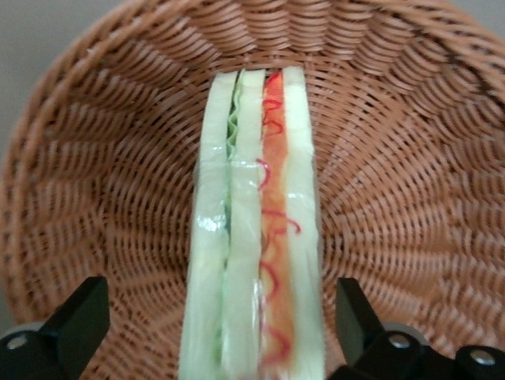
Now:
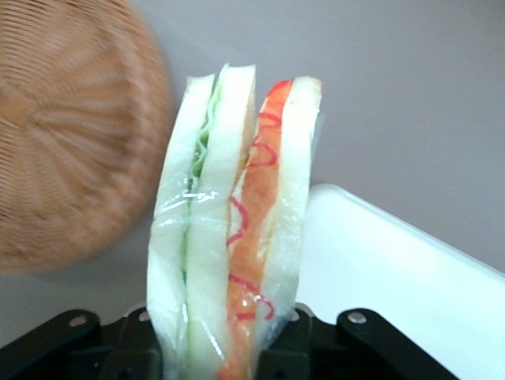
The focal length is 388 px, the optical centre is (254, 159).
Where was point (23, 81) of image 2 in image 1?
hidden
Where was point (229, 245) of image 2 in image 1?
moved
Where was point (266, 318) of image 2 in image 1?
moved
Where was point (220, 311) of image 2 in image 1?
moved
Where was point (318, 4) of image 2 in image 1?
out of view
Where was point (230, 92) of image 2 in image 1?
moved
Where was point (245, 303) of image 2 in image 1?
moved
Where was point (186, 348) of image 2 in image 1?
moved
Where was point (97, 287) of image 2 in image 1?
out of view
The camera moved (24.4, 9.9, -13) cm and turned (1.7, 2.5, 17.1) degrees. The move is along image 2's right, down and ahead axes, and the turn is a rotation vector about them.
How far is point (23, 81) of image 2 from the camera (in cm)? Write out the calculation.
Match in image 1: hidden, so can't triangulate
Depth: about 36.3 cm
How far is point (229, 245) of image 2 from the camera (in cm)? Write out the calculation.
Match in image 1: it moved, so can't triangulate
Depth: about 10.6 cm
